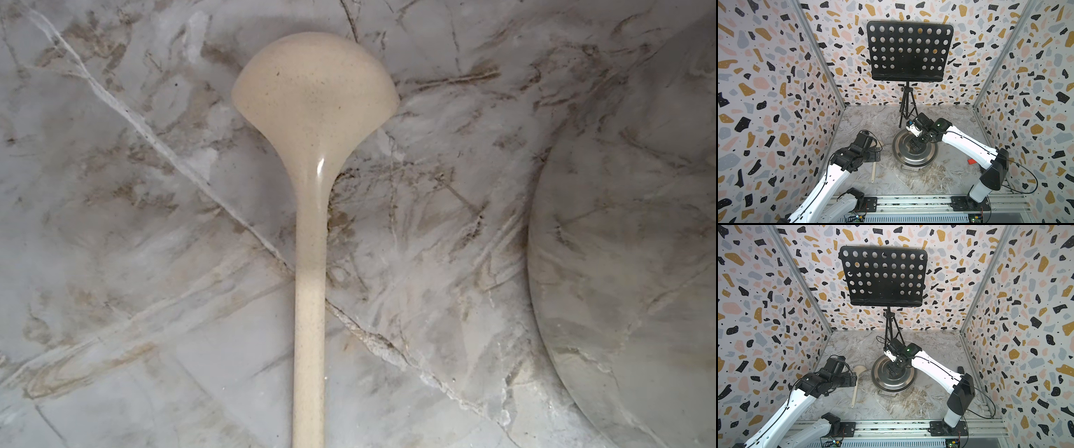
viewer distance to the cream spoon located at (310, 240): 0.234 meters
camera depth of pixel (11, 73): 0.264 meters
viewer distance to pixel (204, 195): 0.270 meters
